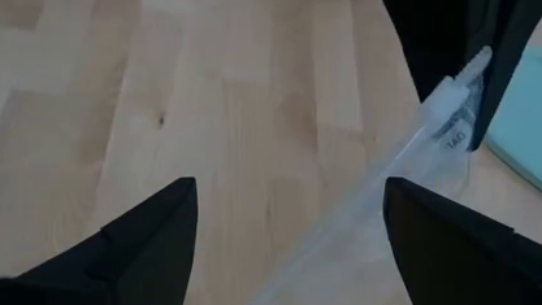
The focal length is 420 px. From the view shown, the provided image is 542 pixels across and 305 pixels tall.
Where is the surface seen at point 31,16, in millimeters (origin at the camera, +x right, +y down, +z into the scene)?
(-220, -125, 368)

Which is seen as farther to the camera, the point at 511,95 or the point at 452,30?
the point at 511,95

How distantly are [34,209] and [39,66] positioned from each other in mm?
128

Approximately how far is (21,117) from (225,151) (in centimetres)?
16.5

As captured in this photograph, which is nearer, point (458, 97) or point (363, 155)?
point (458, 97)

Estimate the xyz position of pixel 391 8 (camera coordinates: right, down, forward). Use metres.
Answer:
(0.046, -0.055, 0.161)

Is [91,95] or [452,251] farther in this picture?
[91,95]

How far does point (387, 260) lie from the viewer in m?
0.34

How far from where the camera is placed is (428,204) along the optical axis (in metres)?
0.09

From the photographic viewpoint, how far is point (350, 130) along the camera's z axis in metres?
0.39

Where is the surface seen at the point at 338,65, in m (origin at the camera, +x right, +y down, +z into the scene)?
(0.067, -0.087, 0.420)

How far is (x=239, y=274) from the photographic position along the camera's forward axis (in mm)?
313

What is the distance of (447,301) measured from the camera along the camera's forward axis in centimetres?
8.1

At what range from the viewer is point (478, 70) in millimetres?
141

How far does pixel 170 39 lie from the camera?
0.39m

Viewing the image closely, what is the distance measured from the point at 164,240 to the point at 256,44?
352 mm

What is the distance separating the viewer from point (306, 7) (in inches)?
17.53

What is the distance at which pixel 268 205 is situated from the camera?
34.0 cm

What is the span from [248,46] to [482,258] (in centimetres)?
36.1

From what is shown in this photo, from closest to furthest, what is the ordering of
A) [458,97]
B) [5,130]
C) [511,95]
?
1. [458,97]
2. [5,130]
3. [511,95]

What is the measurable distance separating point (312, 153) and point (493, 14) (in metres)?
0.24

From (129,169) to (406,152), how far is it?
23.9 centimetres

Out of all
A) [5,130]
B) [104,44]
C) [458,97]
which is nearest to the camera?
[458,97]
